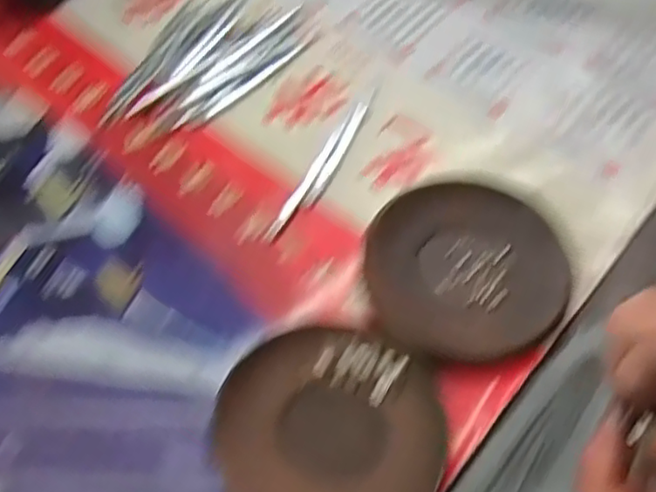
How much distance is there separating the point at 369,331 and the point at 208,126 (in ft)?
0.619

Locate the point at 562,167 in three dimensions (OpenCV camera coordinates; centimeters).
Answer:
(15.1, -5.0, 42.2)

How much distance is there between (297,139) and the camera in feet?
1.451

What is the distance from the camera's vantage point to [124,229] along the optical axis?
40.7 centimetres

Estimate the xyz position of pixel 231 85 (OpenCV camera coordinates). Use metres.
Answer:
(-0.068, -0.113, 0.461)

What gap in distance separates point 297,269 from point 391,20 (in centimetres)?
22.2

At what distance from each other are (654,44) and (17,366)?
45.9cm

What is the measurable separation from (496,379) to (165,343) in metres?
0.184

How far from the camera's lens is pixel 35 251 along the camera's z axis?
0.407 m

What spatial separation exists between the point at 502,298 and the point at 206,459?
0.595 ft

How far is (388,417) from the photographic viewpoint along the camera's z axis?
0.336m

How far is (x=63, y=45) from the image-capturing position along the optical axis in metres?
0.493

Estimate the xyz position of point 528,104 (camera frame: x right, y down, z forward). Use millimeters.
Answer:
(138, -97, 449)

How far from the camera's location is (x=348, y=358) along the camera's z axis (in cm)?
34.9

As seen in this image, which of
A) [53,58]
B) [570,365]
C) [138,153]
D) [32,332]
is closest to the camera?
[570,365]

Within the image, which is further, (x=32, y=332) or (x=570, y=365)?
(x=32, y=332)

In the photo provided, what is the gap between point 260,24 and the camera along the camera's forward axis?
481 millimetres

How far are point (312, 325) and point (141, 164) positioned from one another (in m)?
0.167

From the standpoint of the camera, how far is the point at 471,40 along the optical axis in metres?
0.495

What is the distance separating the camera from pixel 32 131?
0.454m

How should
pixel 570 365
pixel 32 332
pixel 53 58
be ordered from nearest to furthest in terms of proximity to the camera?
pixel 570 365, pixel 32 332, pixel 53 58

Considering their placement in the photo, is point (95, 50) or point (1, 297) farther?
point (95, 50)

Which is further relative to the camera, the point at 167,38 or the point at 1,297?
the point at 167,38
